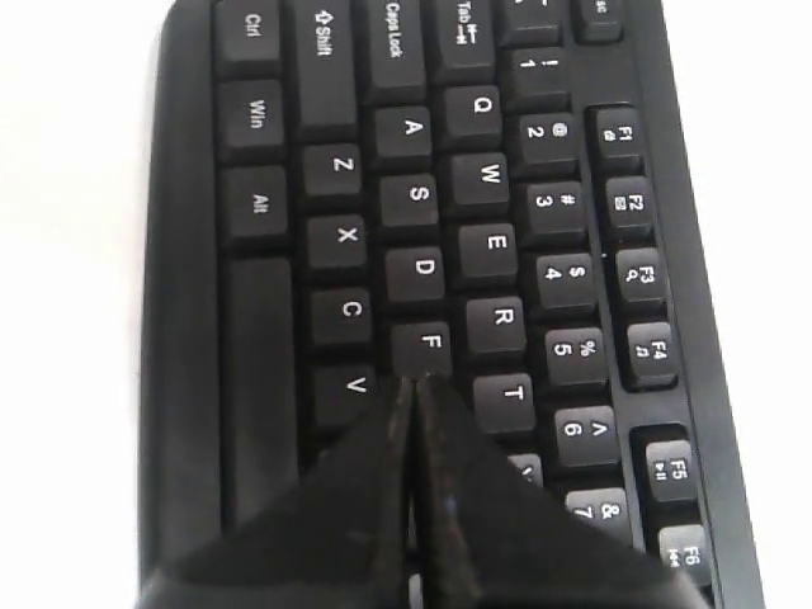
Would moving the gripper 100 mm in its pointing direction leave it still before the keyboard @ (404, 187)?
No.
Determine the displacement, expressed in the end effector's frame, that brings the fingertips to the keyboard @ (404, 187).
Left 1 mm / up 40 mm / forward 59 mm.
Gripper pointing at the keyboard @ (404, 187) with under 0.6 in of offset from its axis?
No.
